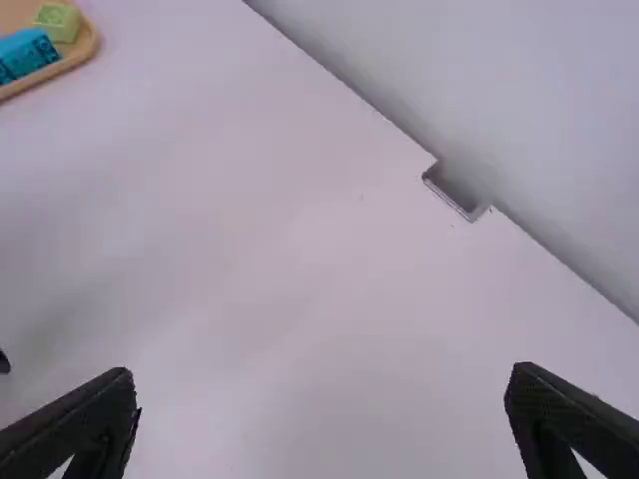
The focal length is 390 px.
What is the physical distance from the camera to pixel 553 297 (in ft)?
1.095

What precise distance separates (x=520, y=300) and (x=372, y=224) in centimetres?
14.1

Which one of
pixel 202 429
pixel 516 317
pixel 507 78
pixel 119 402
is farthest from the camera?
pixel 516 317

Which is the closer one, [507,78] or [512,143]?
[507,78]

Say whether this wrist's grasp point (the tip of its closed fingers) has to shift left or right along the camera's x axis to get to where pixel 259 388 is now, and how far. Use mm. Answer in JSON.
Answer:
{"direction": "left", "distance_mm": 46}

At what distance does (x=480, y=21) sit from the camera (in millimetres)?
292

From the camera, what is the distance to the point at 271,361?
298 millimetres

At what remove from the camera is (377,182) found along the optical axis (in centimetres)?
37.1

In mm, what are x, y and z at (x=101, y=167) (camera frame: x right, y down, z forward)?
(-203, -71, 359)

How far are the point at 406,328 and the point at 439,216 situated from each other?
0.112 m

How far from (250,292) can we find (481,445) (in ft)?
0.682

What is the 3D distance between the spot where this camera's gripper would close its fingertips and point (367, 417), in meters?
0.215

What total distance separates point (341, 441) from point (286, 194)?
209 millimetres

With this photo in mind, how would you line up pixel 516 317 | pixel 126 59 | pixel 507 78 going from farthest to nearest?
pixel 126 59 → pixel 516 317 → pixel 507 78

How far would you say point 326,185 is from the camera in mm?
366

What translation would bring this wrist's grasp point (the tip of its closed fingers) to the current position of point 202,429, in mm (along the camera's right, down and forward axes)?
(-85, 97, 181)

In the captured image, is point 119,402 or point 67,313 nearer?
point 119,402

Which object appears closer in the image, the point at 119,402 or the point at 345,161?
the point at 119,402

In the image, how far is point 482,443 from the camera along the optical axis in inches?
11.13

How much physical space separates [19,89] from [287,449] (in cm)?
41.8

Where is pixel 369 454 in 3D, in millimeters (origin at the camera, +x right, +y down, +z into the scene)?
(35, 149, 276)

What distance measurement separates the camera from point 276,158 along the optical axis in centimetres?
37.5

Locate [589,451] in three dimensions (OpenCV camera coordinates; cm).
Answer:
(4.7, 3.6, 6.7)

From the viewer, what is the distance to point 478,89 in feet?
1.077

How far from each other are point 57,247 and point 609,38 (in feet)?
1.401

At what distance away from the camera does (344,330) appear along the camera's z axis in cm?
31.1

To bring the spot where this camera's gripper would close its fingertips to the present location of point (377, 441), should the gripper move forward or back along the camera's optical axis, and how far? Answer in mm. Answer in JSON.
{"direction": "forward", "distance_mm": 185}
